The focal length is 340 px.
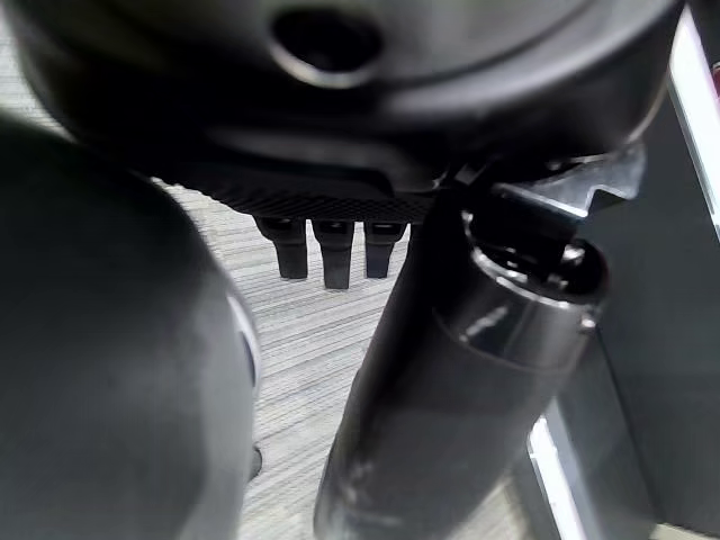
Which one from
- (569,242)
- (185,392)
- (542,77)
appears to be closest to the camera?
(542,77)

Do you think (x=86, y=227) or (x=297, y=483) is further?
(x=297, y=483)

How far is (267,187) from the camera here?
0.229 feet

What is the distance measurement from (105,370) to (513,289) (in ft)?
0.334

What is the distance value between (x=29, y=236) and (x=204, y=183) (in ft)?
0.169

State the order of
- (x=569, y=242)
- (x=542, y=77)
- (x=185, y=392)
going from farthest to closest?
(x=185, y=392) > (x=569, y=242) > (x=542, y=77)

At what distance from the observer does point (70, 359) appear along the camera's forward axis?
0.083 metres

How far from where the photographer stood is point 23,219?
0.083 metres

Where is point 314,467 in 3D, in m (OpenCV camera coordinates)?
(-0.115, 0.345, 0.635)

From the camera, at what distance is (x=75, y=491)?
8.2cm

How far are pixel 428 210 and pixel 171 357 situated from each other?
0.090m

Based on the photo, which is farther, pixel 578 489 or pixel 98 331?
pixel 578 489

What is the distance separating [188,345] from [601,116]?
0.124 metres

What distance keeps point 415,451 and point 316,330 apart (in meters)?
0.608

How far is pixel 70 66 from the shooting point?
48 mm

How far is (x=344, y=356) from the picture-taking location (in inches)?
27.42

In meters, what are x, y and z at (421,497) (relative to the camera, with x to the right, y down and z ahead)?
(0.012, 0.059, 0.093)

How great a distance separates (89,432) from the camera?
84 millimetres

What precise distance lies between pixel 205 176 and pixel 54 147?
71 millimetres

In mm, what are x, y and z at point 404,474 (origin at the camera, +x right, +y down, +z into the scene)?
(7, 51, 91)

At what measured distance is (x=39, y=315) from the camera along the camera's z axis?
8.0 centimetres

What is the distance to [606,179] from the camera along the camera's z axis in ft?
0.213
